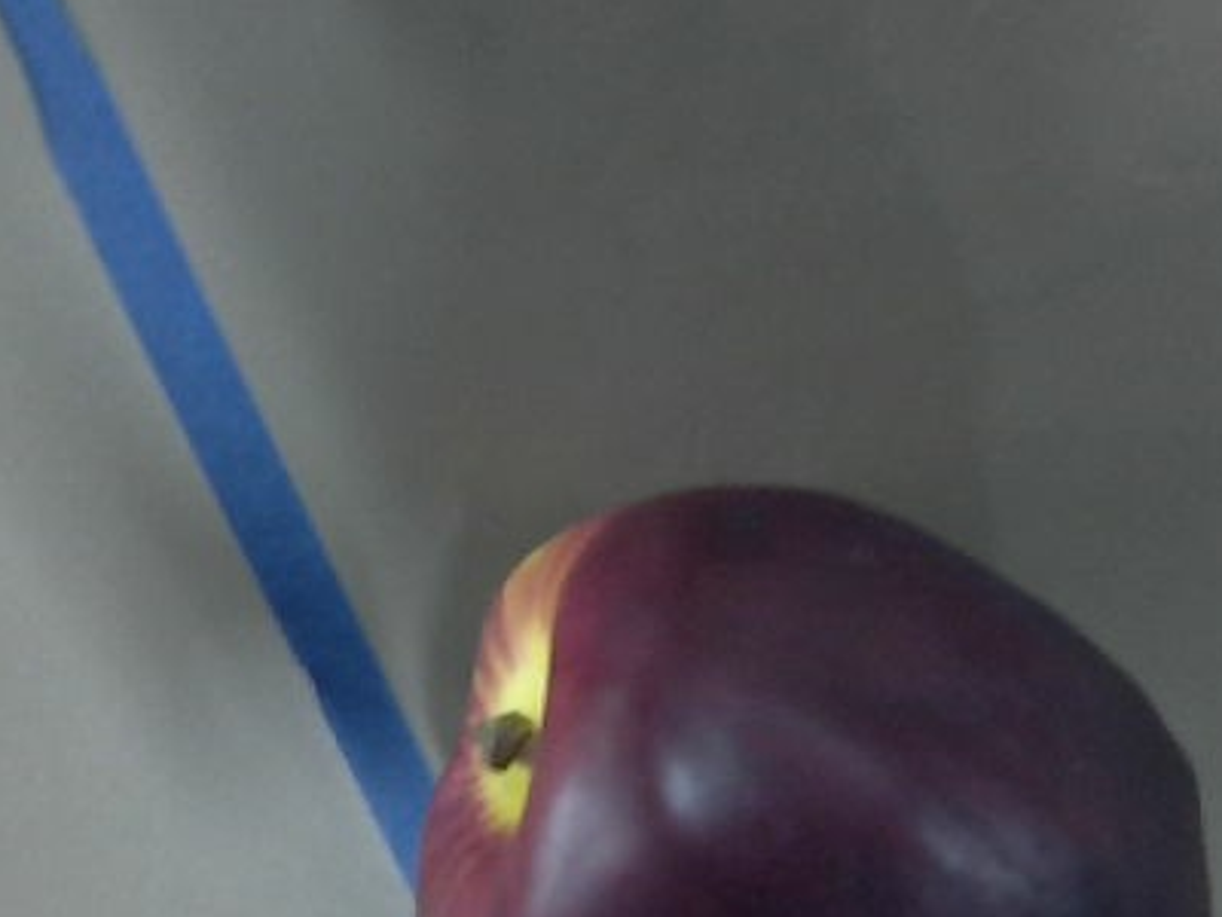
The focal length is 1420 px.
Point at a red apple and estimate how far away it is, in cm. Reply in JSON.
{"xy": [817, 872], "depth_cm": 13.1}
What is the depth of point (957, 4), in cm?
17.1
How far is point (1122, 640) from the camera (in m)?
0.192
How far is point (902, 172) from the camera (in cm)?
17.5
